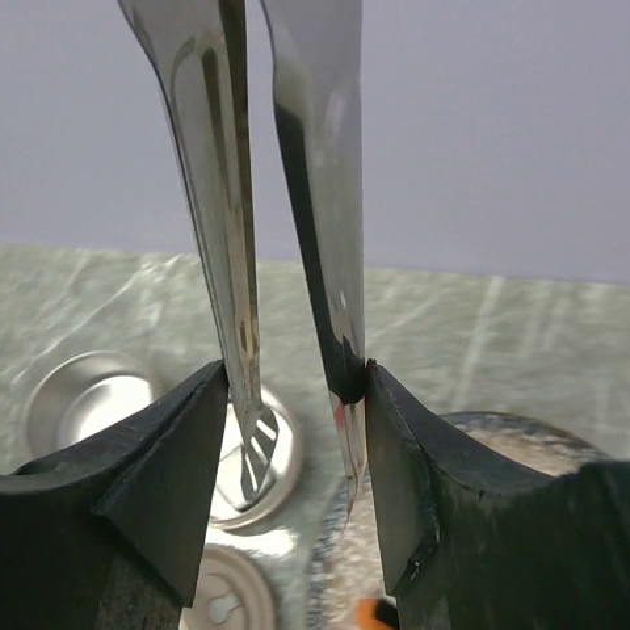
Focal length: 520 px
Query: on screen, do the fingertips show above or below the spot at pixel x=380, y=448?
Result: above
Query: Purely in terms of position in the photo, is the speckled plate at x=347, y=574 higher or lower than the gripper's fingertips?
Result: lower
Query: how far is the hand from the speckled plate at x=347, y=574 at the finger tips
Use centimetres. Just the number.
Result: 30
